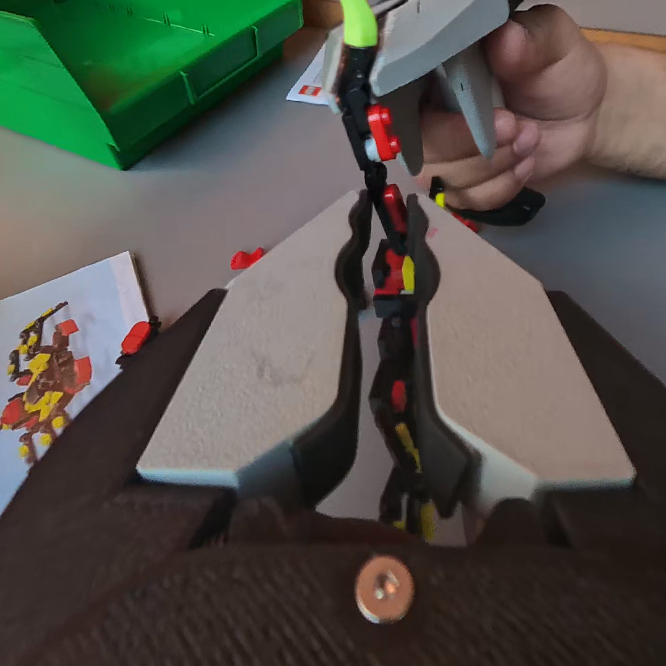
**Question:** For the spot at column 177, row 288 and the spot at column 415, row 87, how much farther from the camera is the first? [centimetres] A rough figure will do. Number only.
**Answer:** 9

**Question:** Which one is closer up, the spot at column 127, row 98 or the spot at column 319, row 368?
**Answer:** spot at column 319, row 368

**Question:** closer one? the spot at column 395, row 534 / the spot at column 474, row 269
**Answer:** spot at column 474, row 269

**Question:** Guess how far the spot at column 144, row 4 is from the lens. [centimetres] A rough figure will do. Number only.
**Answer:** 44

